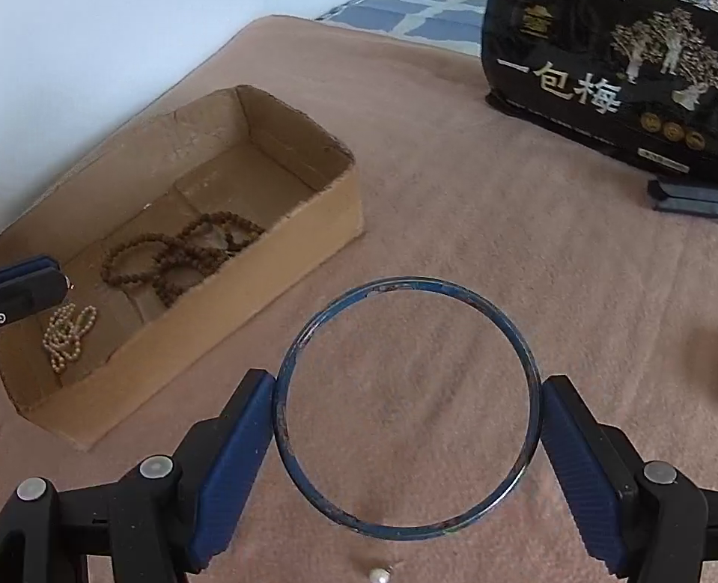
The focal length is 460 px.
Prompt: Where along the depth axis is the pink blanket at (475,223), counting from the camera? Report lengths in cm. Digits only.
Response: 31.5

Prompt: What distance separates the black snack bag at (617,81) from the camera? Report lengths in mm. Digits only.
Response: 291

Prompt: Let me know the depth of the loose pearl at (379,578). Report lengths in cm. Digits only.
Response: 19.2

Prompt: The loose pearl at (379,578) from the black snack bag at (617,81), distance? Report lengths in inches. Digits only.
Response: 14.6

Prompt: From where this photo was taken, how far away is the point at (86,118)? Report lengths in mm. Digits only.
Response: 428

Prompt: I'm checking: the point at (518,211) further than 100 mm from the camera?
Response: yes

